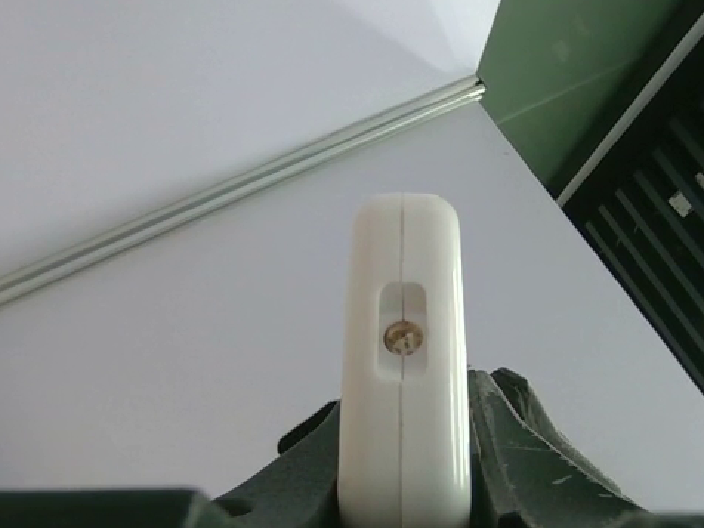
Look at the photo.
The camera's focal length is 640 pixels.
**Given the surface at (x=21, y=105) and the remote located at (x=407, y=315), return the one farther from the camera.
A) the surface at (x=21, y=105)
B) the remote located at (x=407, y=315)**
A

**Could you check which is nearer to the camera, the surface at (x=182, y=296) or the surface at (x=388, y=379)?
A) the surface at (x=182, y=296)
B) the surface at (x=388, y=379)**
B

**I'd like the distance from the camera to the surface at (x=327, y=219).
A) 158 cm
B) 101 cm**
B

